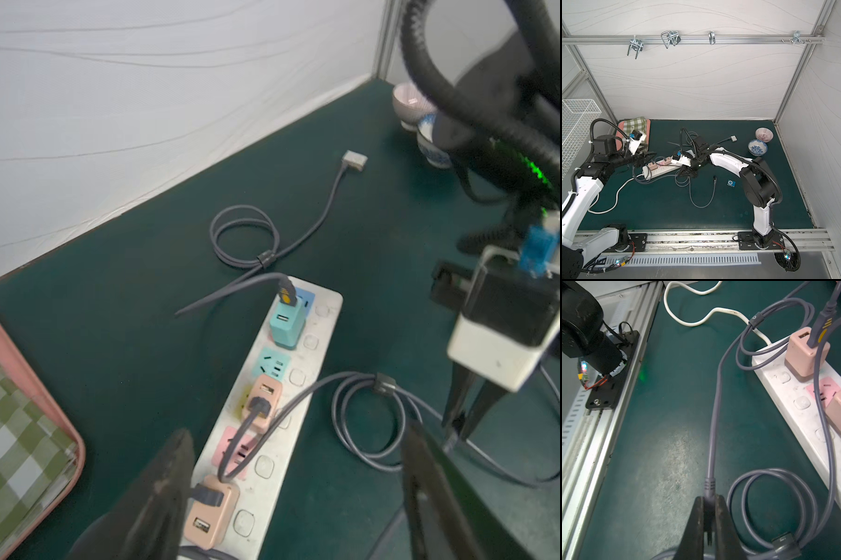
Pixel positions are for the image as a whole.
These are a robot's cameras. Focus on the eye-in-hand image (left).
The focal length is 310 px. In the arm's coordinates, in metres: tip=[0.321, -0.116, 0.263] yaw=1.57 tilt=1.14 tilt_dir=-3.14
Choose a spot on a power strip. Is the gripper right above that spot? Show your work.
Power strip: at (323, 302)
Spot straight below the gripper: (288, 508)
Error right in the image ≈ 0.046 m
Error up in the image ≈ 0.190 m
Image right, in the arm's axes = (cos(yaw), sin(yaw)) = (cos(1.57), sin(1.57)) = (0.001, 1.000)
Image up, in the arm's axes = (-sin(yaw), cos(yaw)) = (-1.000, 0.001)
Move = error right × image right + error up × image up = 0.046 × (0.001, 1.000) + 0.190 × (-1.000, 0.001) = (-0.190, 0.046) m
Target = tip + move = (0.321, -0.116) + (-0.190, 0.046) = (0.131, -0.070) m
Length of the move = √((-0.190)² + 0.046²) = 0.195 m
Lined up (within 0.02 m)? 0.195 ≥ 0.02, so no
